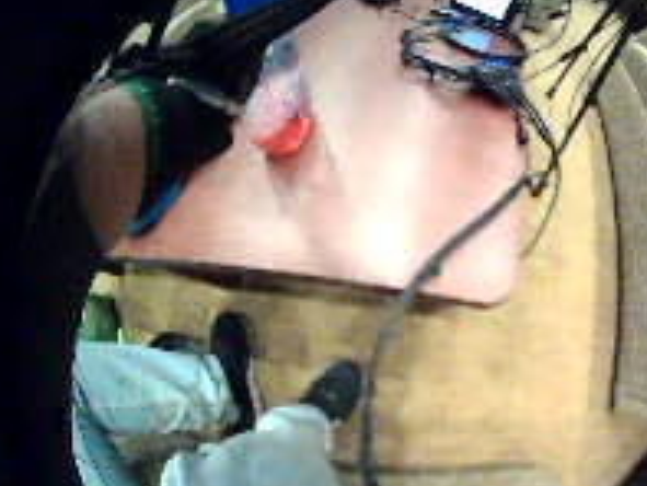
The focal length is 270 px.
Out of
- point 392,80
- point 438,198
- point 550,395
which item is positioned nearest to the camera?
point 438,198

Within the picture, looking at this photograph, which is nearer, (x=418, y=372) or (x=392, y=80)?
(x=392, y=80)

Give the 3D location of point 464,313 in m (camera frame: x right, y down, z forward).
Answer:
(0.340, 0.170, 0.577)

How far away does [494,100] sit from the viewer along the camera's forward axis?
285mm

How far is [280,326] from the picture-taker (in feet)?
2.327

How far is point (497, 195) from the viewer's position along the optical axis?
0.237 meters

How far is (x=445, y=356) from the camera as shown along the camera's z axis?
0.555 meters

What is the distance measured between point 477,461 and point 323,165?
724 mm

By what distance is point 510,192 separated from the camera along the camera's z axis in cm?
23.1

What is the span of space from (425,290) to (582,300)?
677mm

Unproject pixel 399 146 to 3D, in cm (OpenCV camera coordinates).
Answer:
(7.3, -10.8, 28.1)

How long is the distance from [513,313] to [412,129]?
1.806 feet

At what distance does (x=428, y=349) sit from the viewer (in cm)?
57.3

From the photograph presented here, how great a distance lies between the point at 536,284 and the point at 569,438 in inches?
18.80

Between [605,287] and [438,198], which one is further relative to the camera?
[605,287]

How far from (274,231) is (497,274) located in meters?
0.222

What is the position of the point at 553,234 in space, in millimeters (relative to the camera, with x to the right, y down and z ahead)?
(646, -60, 582)

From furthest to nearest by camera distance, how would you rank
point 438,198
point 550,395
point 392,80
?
point 550,395 → point 392,80 → point 438,198

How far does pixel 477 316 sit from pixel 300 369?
47.9 centimetres

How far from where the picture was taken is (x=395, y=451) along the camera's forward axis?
0.506 meters

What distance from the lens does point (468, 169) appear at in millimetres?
254

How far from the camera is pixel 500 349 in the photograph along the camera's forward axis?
1.697ft
